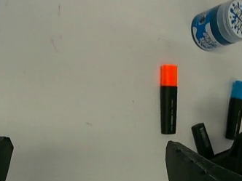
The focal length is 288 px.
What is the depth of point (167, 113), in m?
0.427
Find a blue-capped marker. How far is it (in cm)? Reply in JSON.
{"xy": [236, 109], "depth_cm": 49.5}
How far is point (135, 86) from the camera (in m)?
0.417
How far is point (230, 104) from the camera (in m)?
0.503
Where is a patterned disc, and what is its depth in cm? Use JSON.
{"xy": [222, 23], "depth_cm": 41.9}
